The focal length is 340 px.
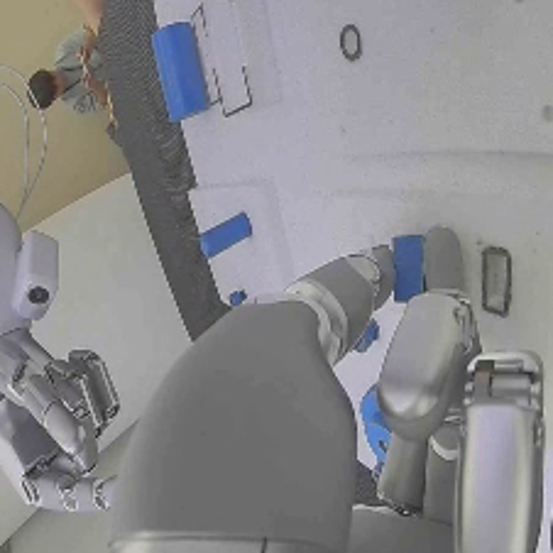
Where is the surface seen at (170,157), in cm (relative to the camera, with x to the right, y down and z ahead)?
(-13.1, -11.4, 39.5)

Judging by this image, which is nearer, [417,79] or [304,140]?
[417,79]

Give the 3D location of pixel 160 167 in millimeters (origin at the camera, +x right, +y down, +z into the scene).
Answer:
(-160, -118, 442)

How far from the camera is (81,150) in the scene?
2062mm

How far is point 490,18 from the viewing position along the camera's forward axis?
76mm

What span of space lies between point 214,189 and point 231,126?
0.053 meters

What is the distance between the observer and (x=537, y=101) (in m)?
0.073

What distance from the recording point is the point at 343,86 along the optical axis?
0.452 feet

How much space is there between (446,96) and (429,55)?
0.014 meters

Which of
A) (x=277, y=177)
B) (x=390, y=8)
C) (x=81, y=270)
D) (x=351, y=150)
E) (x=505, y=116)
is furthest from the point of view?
(x=81, y=270)

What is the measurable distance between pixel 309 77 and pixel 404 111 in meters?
0.058

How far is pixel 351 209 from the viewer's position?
162mm

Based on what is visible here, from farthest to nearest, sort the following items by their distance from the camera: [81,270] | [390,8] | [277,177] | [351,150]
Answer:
[81,270], [277,177], [351,150], [390,8]

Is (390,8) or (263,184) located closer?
(390,8)

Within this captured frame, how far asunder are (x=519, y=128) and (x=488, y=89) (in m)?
0.015

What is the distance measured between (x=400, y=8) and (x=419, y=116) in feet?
0.110

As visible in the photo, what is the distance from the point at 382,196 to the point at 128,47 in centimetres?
42.4

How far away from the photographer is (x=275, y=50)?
0.172 metres

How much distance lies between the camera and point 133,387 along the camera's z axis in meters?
1.185

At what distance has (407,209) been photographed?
132 mm

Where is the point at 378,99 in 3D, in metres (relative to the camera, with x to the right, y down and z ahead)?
(0.038, -0.059, 0.124)

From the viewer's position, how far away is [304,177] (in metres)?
0.187

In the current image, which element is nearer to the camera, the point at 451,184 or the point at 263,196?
the point at 451,184
